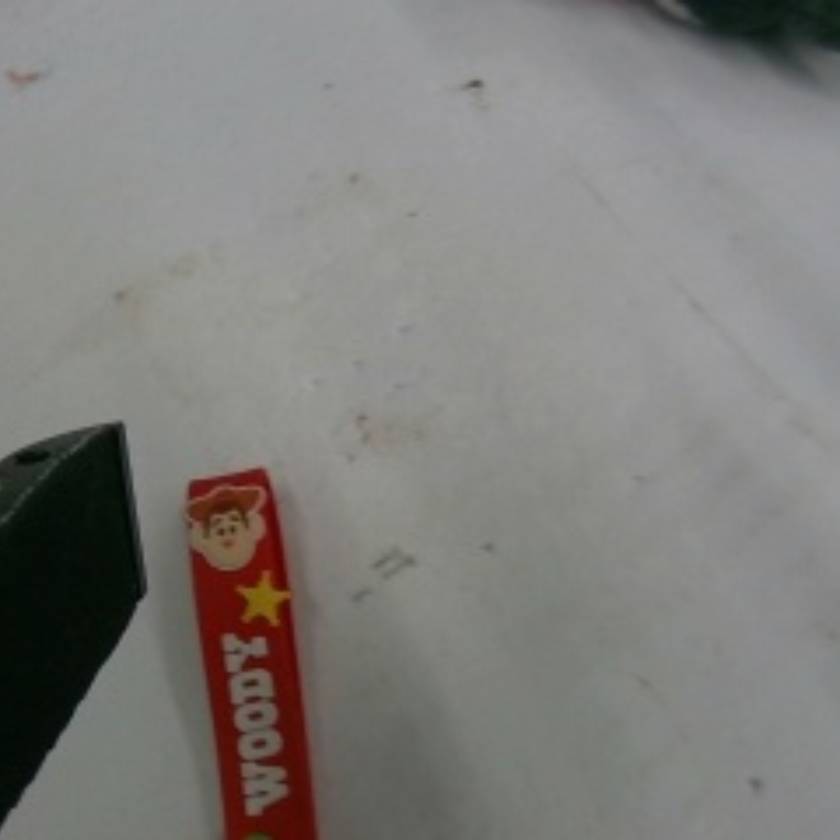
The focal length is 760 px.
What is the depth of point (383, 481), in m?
0.173
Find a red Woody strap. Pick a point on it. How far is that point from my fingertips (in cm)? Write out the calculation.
Where the fingertips would meet: at (476, 463), depth ~ 11.2 cm
Red Woody strap: at (243, 593), depth ~ 14.9 cm
Forward = object depth - fingertip depth = 14.9 - 11.2 = 3.7 cm
Right of the fingertips ~ -4.3 cm
Down from the fingertips ~ 2.8 cm
Straight-line distance = sqrt(forward**2 + right**2 + down**2) = sqrt(3.7**2 + (-4.3)**2 + 2.8**2) = 6.3 cm
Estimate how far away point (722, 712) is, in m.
0.152
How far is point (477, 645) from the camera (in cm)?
15.7
